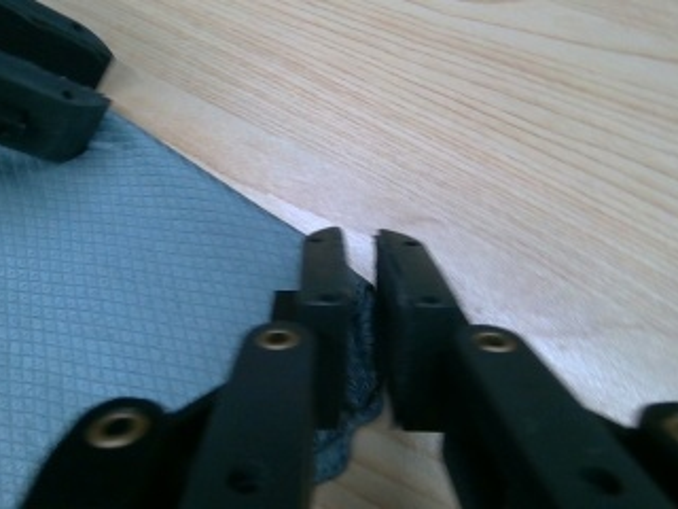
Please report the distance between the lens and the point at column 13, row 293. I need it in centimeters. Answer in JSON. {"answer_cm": 10.0}
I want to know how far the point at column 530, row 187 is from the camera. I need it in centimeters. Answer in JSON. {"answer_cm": 12.7}
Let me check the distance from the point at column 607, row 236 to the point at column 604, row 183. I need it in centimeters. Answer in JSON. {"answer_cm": 1.7}
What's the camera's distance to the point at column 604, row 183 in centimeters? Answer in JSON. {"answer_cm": 12.7}
